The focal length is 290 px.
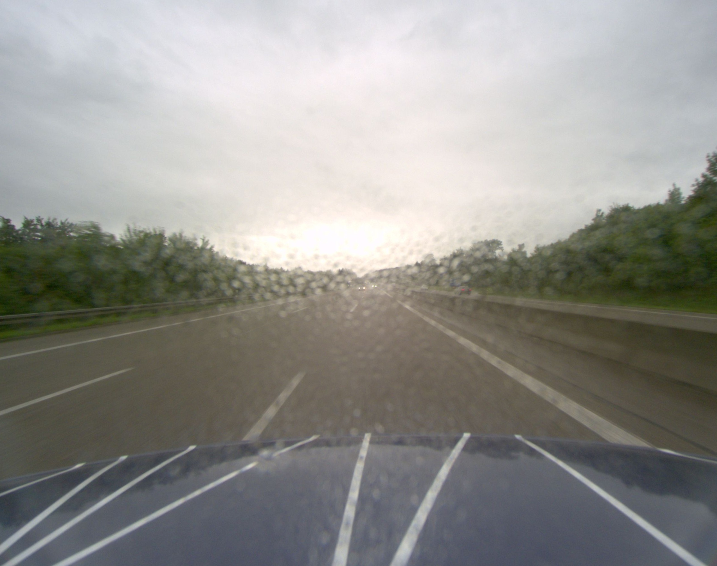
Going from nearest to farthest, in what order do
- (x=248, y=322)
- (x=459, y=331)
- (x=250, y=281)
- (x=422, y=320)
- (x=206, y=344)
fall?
(x=206, y=344), (x=459, y=331), (x=422, y=320), (x=248, y=322), (x=250, y=281)

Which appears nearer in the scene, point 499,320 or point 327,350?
point 327,350

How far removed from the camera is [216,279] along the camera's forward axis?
3060 centimetres

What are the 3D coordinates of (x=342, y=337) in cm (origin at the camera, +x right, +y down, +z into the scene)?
(-50, 176, 934)

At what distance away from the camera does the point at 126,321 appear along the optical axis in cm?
1459

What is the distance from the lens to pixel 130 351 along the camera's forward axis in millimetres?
8238

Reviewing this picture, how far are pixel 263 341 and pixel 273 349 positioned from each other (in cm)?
132

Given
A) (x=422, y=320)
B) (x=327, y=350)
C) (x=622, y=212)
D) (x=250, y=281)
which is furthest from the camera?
(x=622, y=212)

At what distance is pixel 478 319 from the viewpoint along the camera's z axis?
12034 millimetres

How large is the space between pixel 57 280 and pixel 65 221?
6162cm

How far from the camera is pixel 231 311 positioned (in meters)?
20.9

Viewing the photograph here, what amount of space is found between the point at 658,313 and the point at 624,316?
579 centimetres

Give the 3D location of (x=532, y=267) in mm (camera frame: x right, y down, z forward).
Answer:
(33795, -2903, 55368)

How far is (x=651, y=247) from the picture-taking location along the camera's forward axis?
27365 millimetres

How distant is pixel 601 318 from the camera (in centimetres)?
1432

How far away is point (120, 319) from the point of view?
48.5 feet

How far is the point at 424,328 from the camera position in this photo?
10.7 meters

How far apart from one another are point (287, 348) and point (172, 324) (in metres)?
9.19

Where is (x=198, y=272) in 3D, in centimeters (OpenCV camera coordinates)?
(-1413, -95, 2652)

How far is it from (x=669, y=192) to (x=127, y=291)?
71.4 meters

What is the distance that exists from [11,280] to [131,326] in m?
5.37

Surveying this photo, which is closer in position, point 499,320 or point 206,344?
point 206,344

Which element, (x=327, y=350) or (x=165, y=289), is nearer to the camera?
(x=327, y=350)
